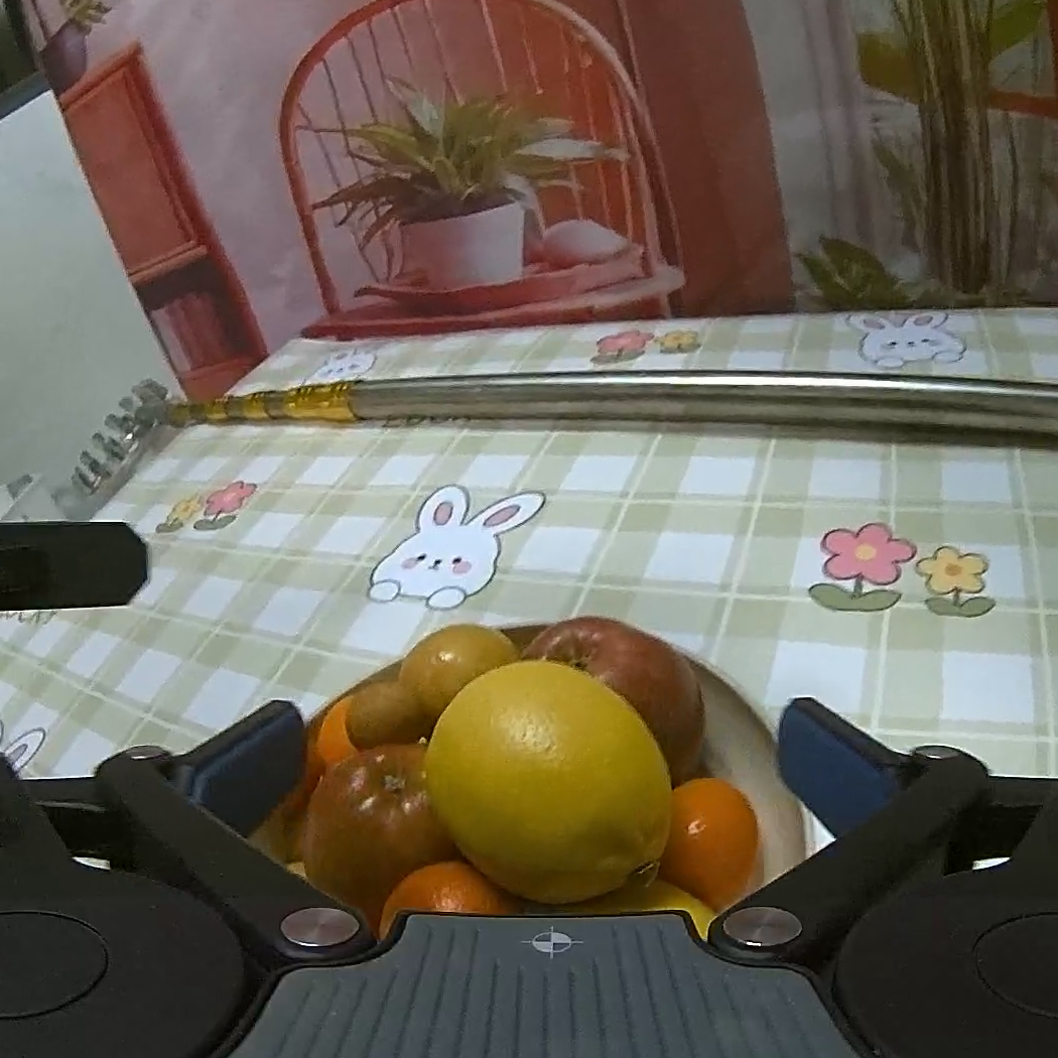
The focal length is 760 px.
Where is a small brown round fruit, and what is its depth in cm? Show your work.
Position in the image: (451, 655)
Opposite edges: (413, 692), (495, 629)
Size in the image = sqrt((495 - 413)^2 + (692 - 629)^2) = 103 px
Actual size: about 3.7 cm
Depth = focal length * actual size / size in the image = 760 * 3.7 / 103 = 27.3 cm
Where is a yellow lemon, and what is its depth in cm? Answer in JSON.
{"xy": [552, 832], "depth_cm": 14.3}
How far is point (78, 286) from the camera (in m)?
1.189
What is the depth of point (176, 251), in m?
0.848
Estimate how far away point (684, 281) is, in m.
0.723
